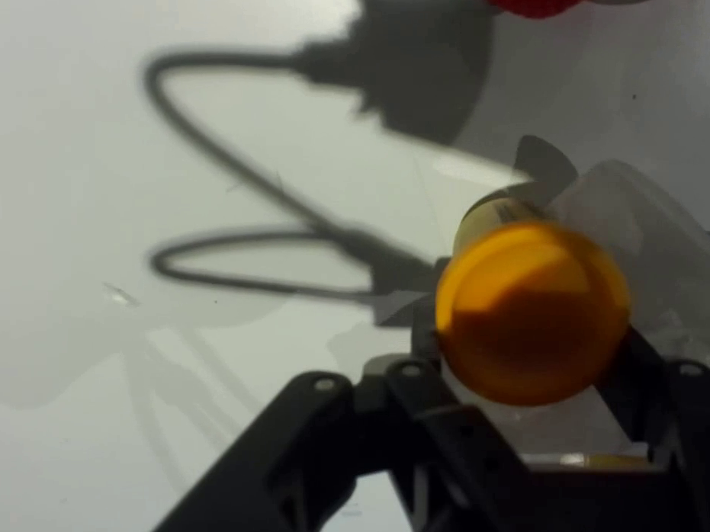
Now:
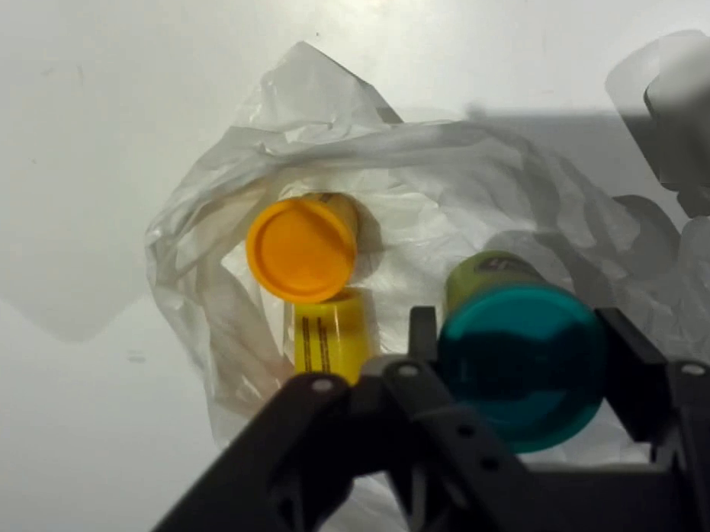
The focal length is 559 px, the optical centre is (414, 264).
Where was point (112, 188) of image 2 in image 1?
[319, 325]
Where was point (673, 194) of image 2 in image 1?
out of view
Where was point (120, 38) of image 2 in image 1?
[334, 133]
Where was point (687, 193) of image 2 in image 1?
out of view
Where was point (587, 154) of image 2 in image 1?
out of view
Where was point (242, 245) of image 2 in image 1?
hidden
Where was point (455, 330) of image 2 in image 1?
moved
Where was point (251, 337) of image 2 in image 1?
hidden
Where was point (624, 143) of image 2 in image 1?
out of view
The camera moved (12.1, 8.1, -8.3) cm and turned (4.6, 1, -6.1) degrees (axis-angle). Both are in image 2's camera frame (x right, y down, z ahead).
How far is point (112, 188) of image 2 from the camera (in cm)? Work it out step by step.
Match in image 1: (319, 325)
Lens distortion: small
With the camera's turn undone = (319, 325) rotated by (-4.6, -1, 6.1) degrees = (299, 360)
Shift in x = 299 − 112 = 187 px
Pixels from centre = 299 − 414 = -115 px
Depth = (focal length × move right − pixels from centre × move ahead) ÷ shift = (559 × 12.1 − (-115) × (-8.3)) ÷ 187 = (6763.9 − 954.5) ÷ 187 = 5809.4 ÷ 187 = 31.1 cm
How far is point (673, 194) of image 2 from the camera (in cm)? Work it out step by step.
Match in image 1: out of view, so can't triangulate
Depth ≈ 29.1 cm
